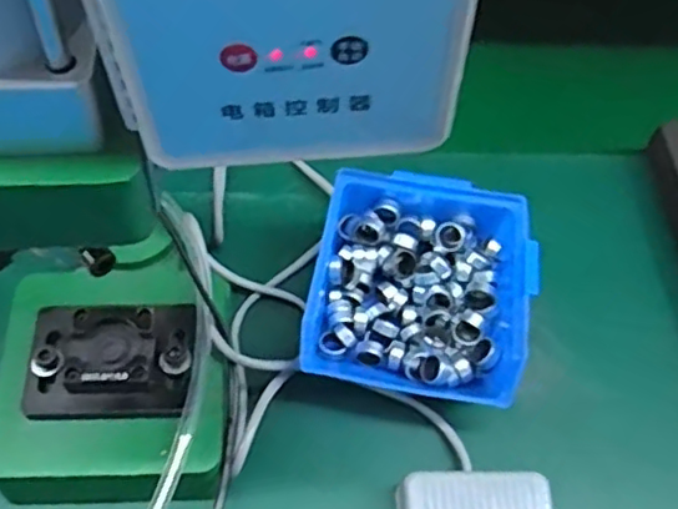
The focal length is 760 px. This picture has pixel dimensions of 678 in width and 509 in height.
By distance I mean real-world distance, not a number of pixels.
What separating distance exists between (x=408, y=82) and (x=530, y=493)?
0.942 feet

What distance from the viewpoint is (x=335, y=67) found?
7.86 inches

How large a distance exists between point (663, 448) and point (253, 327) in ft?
0.859

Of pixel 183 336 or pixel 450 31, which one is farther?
pixel 183 336

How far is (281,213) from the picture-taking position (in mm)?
556

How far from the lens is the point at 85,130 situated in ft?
0.725

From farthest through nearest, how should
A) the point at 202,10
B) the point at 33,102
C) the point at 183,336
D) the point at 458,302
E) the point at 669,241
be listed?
1. the point at 669,241
2. the point at 458,302
3. the point at 183,336
4. the point at 33,102
5. the point at 202,10

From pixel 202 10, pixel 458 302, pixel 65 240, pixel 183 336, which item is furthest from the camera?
pixel 458 302

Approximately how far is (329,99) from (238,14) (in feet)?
0.125

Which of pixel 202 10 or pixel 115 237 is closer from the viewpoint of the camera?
pixel 202 10

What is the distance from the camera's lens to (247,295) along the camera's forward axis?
0.502 metres

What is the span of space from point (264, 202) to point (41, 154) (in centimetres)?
33.3

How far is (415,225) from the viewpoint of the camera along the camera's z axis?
496mm

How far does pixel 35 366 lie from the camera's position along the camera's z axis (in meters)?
0.407

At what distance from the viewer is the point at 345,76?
0.203 metres

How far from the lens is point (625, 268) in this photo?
51.8 cm

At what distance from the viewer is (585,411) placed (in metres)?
0.485

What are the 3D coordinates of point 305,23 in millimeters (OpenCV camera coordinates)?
(-8, -57, 187)

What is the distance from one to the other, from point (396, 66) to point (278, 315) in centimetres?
32.5

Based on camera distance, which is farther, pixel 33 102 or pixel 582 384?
pixel 582 384

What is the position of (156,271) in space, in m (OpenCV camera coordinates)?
(-0.114, 0.011, 0.470)

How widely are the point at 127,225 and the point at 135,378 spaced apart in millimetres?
180

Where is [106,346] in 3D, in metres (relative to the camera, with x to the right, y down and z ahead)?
(-0.129, 0.051, 0.415)
